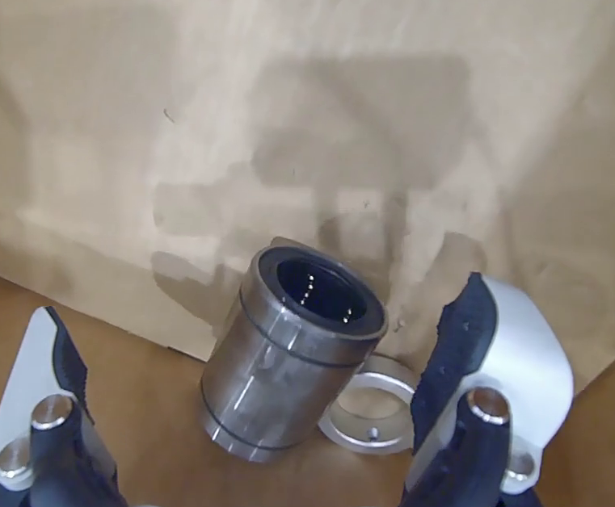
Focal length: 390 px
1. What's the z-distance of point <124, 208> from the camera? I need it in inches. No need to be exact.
Roughly 6 in.
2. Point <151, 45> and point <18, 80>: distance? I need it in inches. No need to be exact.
Roughly 2 in.
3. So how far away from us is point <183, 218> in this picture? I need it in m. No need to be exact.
Roughly 0.15 m.
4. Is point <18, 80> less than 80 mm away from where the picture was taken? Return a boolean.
False
